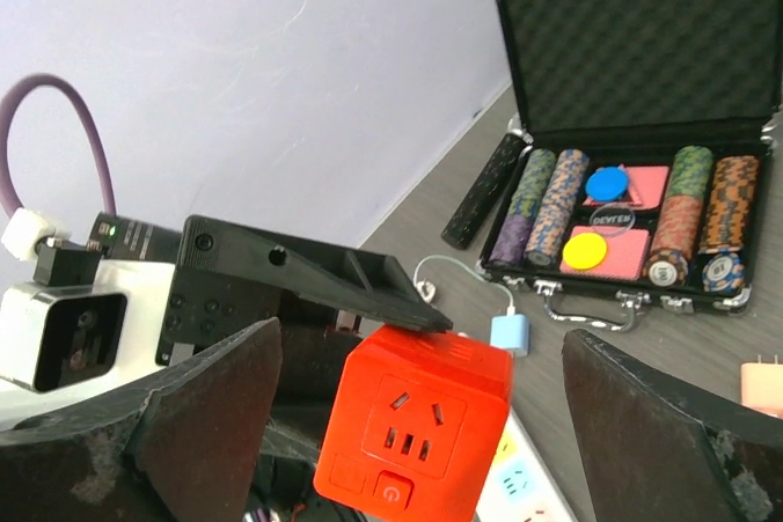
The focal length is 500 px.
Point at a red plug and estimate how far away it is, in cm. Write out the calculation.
Position in the image: (425, 387)
Endpoints: (383, 519), (445, 334)
Span in pixels = √((445 − 383)² + (519 − 334)²) = 195 px
True span ≈ 7.3 cm
Distance from the camera = focal length × true span ÷ span in pixels = 500 × 7.3 ÷ 195 = 18.7 cm
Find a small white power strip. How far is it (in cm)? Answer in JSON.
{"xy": [524, 514], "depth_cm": 46.6}
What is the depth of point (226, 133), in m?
0.69
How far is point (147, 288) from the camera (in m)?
0.23
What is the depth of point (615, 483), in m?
0.10
